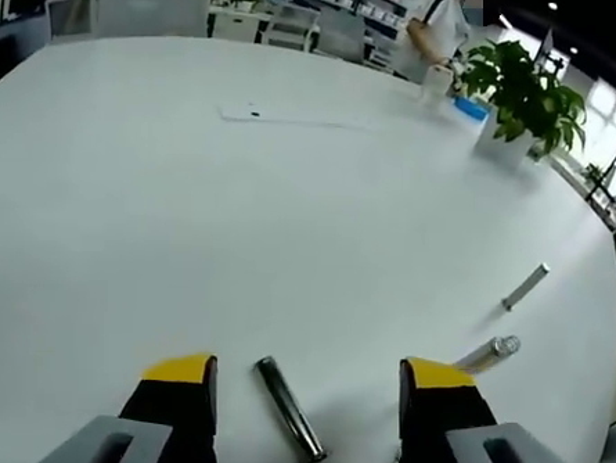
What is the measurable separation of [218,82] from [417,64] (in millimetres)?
1263

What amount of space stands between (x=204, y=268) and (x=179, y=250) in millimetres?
22

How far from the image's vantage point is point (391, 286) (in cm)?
21.3

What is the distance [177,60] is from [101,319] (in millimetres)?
552

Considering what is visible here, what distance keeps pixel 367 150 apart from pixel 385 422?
1.088 feet

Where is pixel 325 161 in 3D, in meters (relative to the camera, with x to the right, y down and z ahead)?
(0.020, -0.078, 0.322)

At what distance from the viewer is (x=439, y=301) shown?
0.216m

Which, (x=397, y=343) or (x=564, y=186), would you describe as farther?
(x=564, y=186)

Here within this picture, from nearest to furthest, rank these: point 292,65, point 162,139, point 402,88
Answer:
point 162,139 < point 292,65 < point 402,88

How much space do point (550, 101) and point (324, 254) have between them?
2.253 feet

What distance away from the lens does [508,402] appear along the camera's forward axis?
0.156 m

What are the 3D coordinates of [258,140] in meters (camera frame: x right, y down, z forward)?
(-0.056, -0.100, 0.311)

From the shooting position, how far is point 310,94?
1.634 ft

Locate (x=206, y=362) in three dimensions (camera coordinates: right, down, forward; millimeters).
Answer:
(-37, 48, 96)

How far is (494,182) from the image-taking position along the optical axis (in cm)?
50.4

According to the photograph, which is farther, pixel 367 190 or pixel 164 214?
pixel 367 190

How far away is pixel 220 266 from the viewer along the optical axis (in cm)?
18.0

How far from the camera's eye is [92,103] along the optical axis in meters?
0.279

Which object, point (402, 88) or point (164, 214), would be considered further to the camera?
point (402, 88)

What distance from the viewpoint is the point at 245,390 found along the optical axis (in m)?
0.130

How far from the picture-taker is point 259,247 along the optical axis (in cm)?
20.2

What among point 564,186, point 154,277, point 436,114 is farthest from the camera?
point 564,186

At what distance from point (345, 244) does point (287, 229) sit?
0.048m
